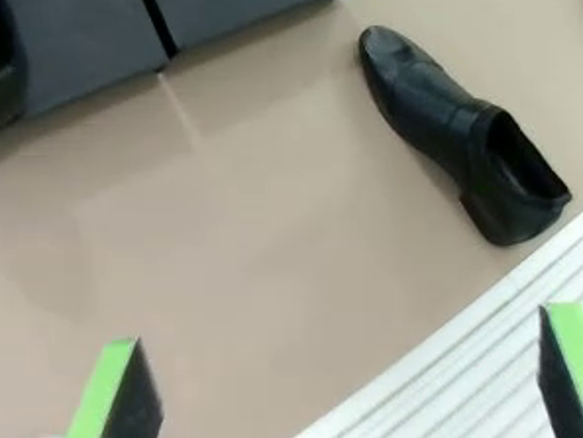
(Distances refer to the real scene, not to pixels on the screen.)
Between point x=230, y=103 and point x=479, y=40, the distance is 31.4 cm.
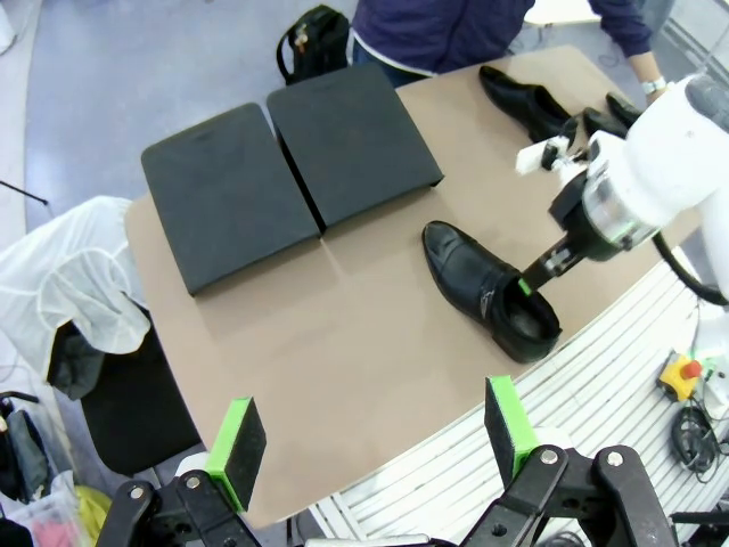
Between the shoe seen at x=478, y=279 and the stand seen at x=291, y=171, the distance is 33.6 cm.
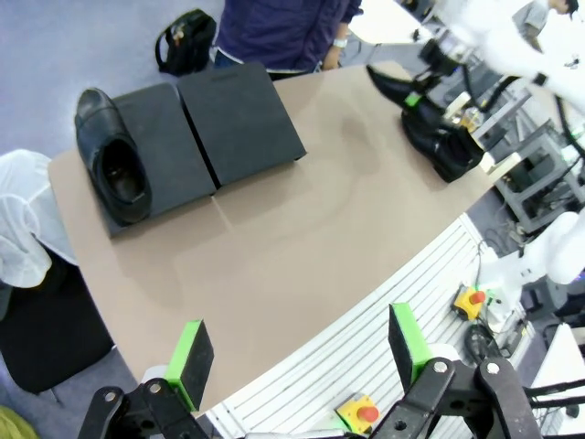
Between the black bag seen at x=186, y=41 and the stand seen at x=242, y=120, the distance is 145.1 cm.
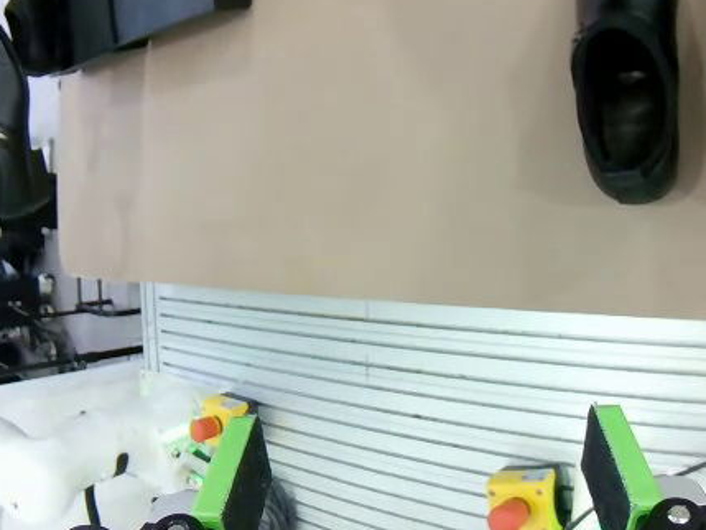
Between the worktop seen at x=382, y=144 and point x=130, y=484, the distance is 88.6 cm.
